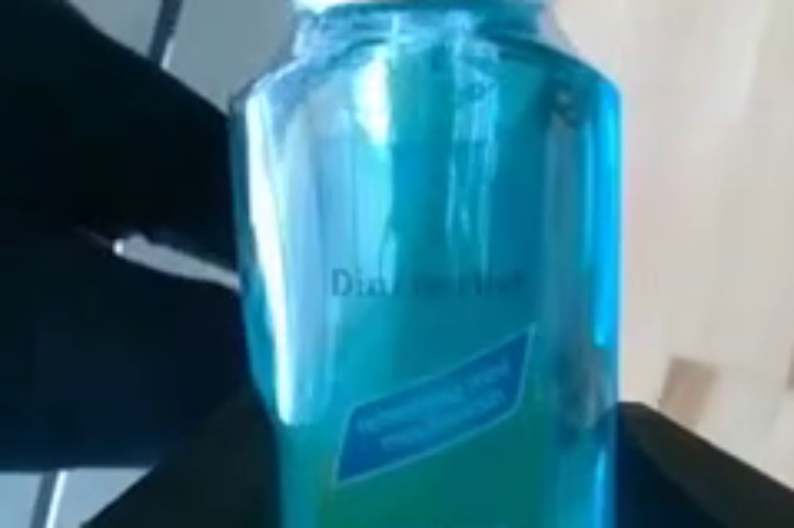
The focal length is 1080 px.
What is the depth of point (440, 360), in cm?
8.6
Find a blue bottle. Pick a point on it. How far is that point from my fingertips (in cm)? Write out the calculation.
Where the fingertips would meet: pixel (444, 444), depth ~ 10.9 cm
Blue bottle: pixel (423, 290), depth ~ 8.6 cm
Ahead = object depth - fingertip depth = 8.6 - 10.9 = -2.3 cm
Right of the fingertips ~ -0.4 cm
Down from the fingertips ~ -1.6 cm
Distance = sqrt(ahead**2 + right**2 + down**2) = sqrt((-2.3)**2 + (-0.4)**2 + (-1.6)**2) = 2.8 cm
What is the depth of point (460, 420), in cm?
8.6
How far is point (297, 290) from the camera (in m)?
0.089
